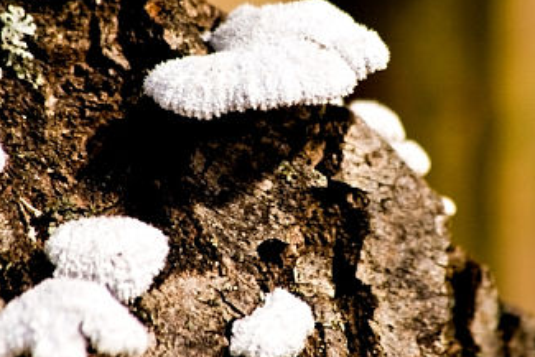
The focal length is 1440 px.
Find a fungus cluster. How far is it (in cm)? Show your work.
Location: (270, 61)
Edges: (144, 89), (379, 37)
Span in the image = √((379 - 144)² + (89 - 37)²) = 241 px
Physical span ≈ 2.5 cm
Depth = focal length · physical span / span in the image = 1440 · 2.5 / 241 = 14.9 cm
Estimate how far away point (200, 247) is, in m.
0.153
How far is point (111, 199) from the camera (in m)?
0.154
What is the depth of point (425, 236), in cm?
16.3
